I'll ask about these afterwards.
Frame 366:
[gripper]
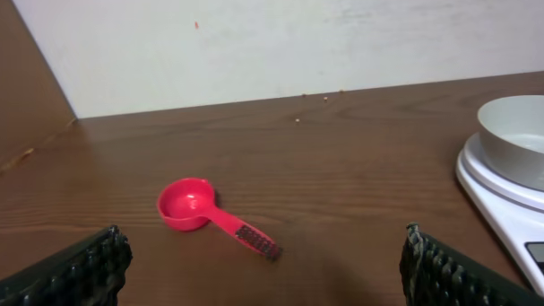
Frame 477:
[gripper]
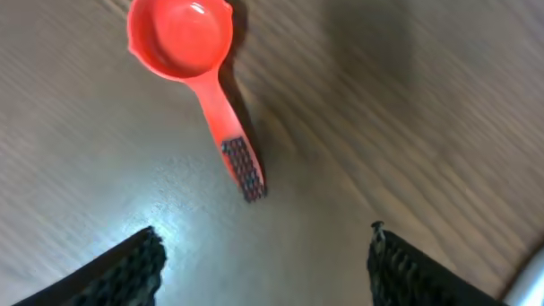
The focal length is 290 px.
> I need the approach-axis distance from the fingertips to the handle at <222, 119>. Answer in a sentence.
The axial distance from the jaws to the handle at <222, 119> is 4.4 inches.
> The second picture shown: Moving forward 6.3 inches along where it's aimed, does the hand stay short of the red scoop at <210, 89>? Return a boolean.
false
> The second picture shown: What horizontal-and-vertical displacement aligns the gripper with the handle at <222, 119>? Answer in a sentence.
Getting the TCP in line with the handle at <222, 119> takes 1.2 inches to the left and 0.1 inches up.
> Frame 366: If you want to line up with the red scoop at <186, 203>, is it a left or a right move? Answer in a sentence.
Compared with the jaws, the red scoop at <186, 203> is off to the left.
